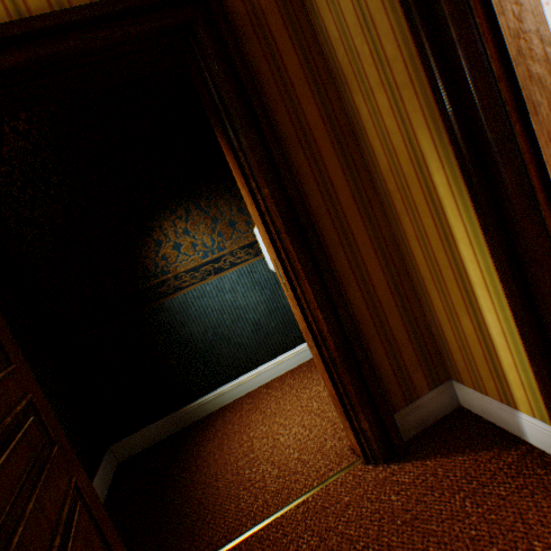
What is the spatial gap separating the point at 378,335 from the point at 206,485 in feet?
4.85

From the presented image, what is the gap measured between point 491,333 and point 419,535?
0.86m

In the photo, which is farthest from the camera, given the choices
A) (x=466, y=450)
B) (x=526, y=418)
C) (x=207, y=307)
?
(x=207, y=307)

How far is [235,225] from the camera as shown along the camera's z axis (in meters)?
3.34

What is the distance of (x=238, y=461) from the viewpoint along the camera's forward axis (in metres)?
2.45

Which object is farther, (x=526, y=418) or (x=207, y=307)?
(x=207, y=307)

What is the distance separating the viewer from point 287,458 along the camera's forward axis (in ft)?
7.42

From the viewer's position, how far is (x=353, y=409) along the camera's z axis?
1844 millimetres

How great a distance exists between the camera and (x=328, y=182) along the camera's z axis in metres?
1.80

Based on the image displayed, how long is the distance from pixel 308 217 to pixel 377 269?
1.62 feet

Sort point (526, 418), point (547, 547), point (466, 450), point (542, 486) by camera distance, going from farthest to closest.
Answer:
point (466, 450) → point (526, 418) → point (542, 486) → point (547, 547)

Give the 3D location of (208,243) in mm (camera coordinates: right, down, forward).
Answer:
(-599, -303, 3301)

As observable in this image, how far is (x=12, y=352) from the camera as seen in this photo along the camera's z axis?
1.55 m

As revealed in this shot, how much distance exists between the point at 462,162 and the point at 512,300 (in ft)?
1.70

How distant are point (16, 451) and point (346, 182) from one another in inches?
66.0

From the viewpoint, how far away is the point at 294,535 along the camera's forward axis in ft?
5.60

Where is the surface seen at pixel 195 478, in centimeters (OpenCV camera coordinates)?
(-53, 134, 249)

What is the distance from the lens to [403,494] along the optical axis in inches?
64.8

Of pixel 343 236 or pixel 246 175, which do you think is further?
pixel 343 236

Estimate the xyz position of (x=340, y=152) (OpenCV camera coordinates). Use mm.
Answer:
(336, -637, 1803)

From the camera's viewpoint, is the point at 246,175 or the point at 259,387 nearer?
the point at 246,175

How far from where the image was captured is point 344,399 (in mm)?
1868

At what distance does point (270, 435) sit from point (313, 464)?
541mm
